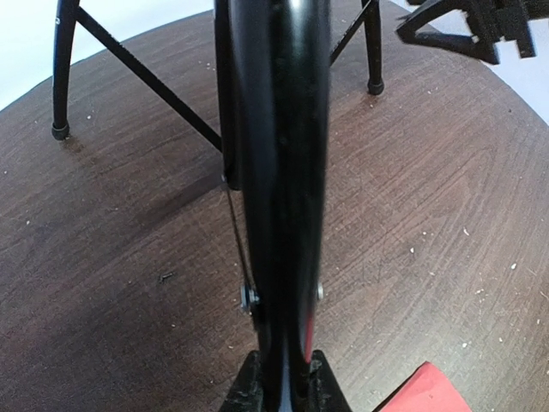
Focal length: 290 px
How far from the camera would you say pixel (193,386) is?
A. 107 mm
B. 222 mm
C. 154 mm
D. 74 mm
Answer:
C
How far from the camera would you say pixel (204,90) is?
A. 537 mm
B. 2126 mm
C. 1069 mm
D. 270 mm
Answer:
D
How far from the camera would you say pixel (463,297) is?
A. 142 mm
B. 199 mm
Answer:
B
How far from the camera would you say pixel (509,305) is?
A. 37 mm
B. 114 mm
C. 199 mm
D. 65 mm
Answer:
C
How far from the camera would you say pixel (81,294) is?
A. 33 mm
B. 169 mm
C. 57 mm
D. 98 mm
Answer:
B
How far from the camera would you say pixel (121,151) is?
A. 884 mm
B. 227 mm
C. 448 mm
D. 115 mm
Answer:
B
